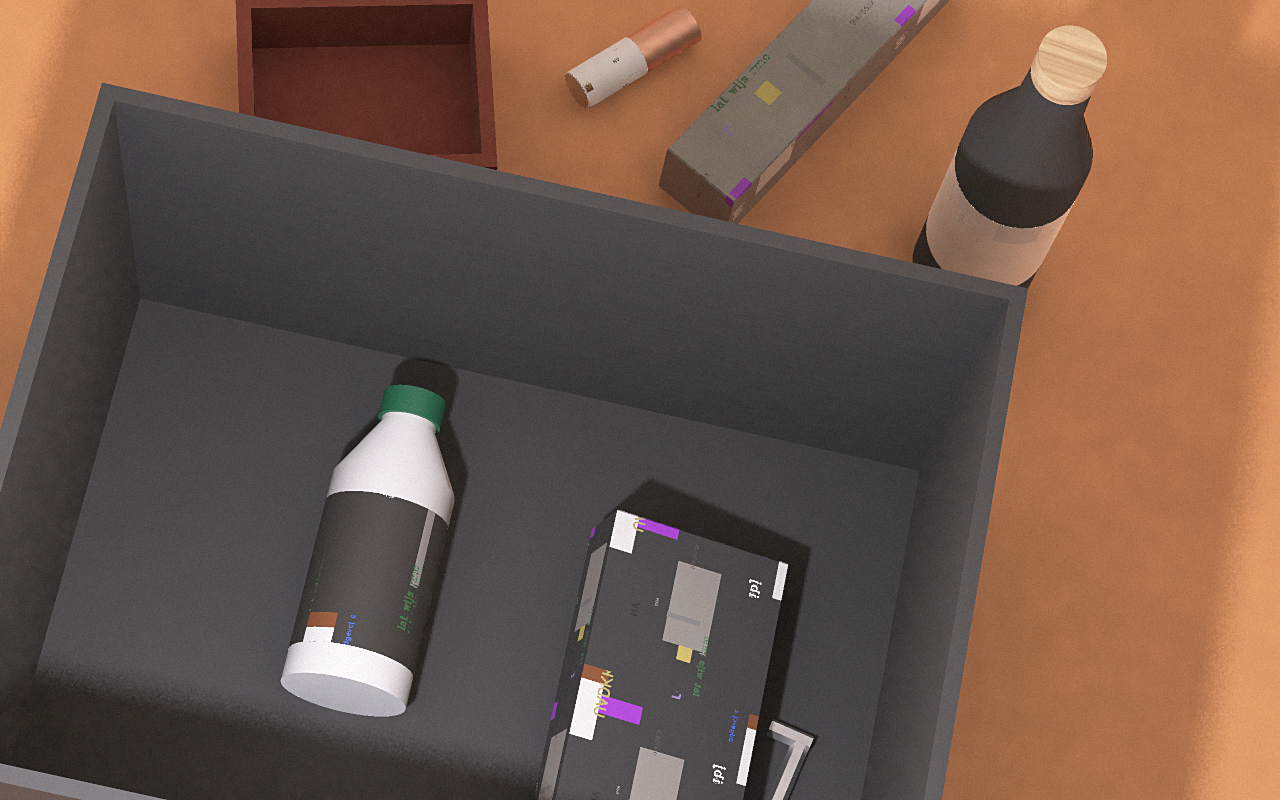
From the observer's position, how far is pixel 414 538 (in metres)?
1.469

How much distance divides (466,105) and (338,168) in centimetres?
24.5

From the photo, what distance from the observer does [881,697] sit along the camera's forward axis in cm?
150.9

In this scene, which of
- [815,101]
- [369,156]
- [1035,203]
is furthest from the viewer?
[815,101]

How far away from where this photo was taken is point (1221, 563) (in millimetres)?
1562

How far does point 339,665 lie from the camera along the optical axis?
4.723 feet

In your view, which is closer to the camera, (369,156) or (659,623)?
(369,156)

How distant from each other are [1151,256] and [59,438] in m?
0.559

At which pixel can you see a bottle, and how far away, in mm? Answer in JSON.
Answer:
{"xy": [374, 564], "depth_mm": 1458}

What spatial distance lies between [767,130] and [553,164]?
0.111 meters

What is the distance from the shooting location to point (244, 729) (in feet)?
4.871

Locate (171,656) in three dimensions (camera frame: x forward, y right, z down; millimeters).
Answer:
(1494, -217, 119)

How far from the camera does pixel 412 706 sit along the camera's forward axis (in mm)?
1496

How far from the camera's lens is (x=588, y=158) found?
160.7cm

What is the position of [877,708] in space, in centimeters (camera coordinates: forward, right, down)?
(151.5, 11.2, 14.5)

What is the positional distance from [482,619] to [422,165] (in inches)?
10.12

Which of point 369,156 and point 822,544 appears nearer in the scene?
point 369,156

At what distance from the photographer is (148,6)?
1614 mm
